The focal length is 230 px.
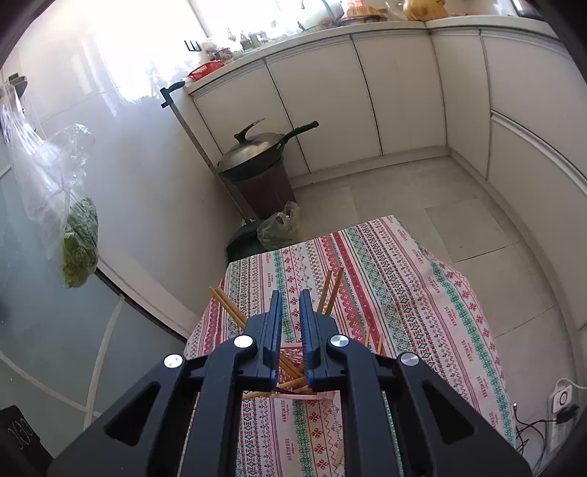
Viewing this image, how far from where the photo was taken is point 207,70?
33.00 inches

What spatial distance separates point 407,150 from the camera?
1.011 m

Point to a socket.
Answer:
(561, 400)

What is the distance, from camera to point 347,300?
1.294 feet

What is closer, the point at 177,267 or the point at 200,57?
the point at 177,267

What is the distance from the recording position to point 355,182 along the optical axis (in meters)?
1.126

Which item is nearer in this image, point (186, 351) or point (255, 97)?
point (186, 351)

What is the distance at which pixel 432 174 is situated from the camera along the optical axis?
95.2 centimetres

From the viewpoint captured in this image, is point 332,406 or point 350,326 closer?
point 332,406

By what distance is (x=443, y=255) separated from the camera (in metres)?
0.651

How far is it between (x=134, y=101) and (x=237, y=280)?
713 millimetres

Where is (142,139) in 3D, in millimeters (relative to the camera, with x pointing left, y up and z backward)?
(492, 345, -583)

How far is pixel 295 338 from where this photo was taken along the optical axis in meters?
0.389

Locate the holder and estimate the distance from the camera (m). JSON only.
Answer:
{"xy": [289, 361], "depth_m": 0.282}

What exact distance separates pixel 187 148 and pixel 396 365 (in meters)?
0.996

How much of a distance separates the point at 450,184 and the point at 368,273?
2.706 feet

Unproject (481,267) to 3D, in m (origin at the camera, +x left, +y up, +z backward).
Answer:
(-0.640, -0.082, -0.549)

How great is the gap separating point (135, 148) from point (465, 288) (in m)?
0.929

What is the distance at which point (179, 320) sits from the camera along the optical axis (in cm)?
49.2
